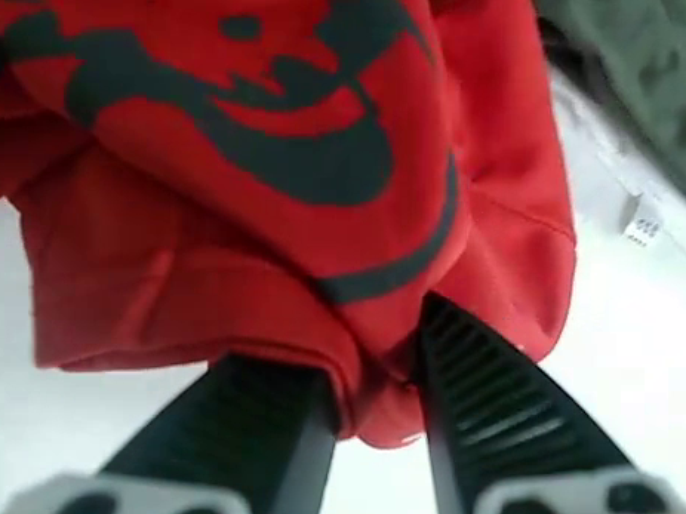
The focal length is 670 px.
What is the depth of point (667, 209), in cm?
25.5
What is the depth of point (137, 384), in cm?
19.8
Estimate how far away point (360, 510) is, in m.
0.220
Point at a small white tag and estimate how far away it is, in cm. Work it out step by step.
Location: (642, 230)
Opposite edges: (637, 245), (653, 205)
Size in the image = sqrt((653 - 637)**2 + (245 - 205)**2) = 43 px
True size ~ 1.6 cm
Distance = focal length * true size / size in the image = 670 * 1.6 / 43 = 24.9 cm
